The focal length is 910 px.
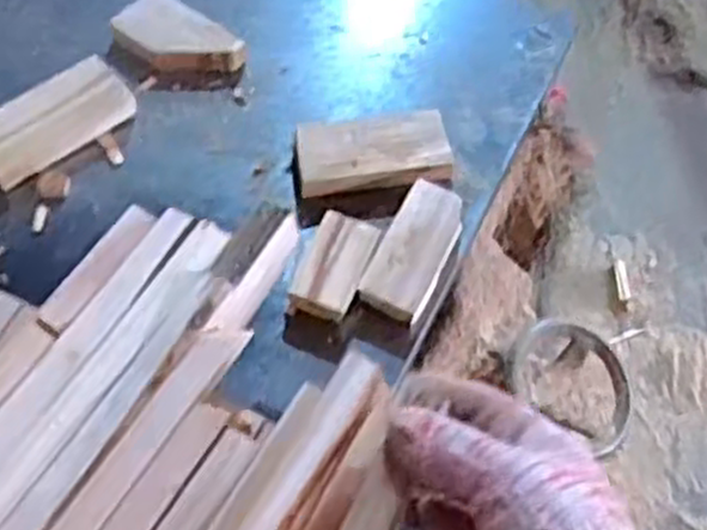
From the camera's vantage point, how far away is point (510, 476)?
0.37 meters

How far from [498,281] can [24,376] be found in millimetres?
361

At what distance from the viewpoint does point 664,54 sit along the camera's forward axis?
1928 millimetres

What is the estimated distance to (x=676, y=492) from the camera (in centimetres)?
141.5

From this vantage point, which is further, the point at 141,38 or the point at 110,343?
the point at 141,38

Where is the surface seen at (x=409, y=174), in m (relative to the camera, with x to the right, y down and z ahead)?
(0.038, -0.061, 0.615)

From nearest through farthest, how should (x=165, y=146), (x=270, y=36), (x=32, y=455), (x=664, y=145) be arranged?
1. (x=32, y=455)
2. (x=165, y=146)
3. (x=270, y=36)
4. (x=664, y=145)

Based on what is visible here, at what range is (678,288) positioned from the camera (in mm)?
1623

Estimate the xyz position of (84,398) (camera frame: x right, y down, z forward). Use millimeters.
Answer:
(-125, 62, 425)

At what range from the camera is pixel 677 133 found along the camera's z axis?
71.68 inches

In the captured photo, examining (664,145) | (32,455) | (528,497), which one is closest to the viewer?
(528,497)

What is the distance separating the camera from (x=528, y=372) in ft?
2.09

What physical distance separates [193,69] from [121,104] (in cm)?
6.3

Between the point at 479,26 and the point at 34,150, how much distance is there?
349 millimetres

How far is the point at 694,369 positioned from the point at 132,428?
1.32 meters

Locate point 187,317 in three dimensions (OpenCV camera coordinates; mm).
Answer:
(-81, 26, 448)

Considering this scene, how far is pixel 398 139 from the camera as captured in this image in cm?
61.7

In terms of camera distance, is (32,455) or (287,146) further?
(287,146)

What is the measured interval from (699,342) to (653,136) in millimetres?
456

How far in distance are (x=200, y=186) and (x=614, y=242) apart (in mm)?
1206

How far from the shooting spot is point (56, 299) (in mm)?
456

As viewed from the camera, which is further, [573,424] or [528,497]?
[573,424]

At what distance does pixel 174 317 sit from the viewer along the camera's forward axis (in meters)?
0.45
